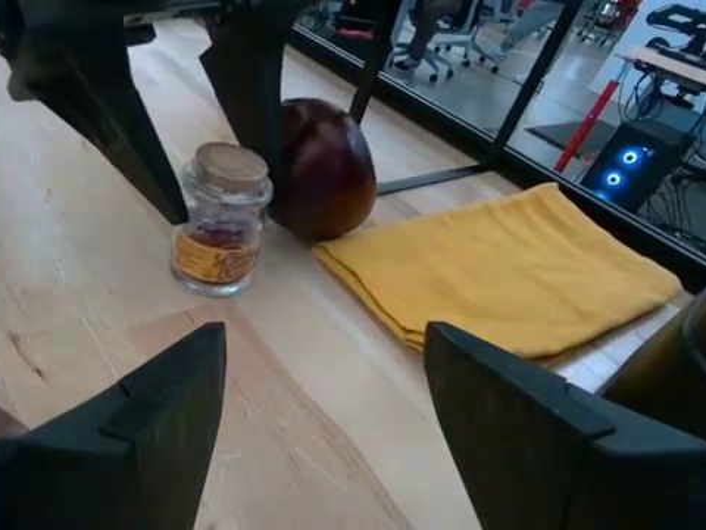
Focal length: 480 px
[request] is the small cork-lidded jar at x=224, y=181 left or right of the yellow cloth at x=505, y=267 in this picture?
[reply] left
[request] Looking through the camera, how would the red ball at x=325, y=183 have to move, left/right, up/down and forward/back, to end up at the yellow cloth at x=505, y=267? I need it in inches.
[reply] right by 4.5 in, down by 1.6 in, forward by 2.2 in
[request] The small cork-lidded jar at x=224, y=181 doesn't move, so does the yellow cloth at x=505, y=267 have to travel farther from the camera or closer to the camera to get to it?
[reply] closer
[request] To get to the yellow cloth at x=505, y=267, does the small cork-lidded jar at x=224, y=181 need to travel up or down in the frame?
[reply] down
